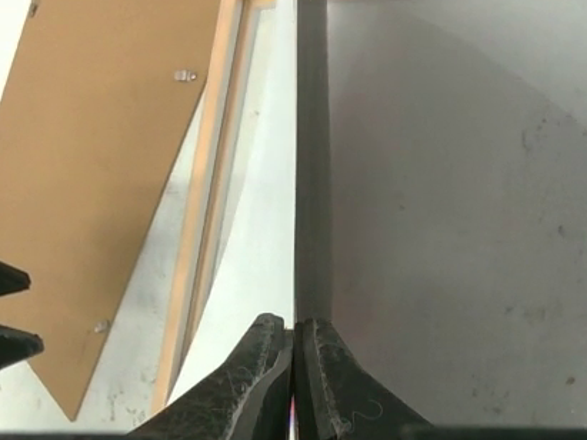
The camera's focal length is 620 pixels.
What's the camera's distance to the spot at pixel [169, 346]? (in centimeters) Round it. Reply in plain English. The spot at pixel [169, 346] sits about 47 cm away.
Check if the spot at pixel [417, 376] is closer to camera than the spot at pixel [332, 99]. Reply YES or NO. YES
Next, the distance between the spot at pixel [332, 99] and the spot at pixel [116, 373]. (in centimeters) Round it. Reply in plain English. Around 30 cm.
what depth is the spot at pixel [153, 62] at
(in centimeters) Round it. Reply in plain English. Roughly 53 cm from the viewpoint.
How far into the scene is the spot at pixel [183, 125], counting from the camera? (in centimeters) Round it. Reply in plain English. Estimated at 49 cm.
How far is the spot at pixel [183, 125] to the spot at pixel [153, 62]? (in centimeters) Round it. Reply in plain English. About 7 cm apart.
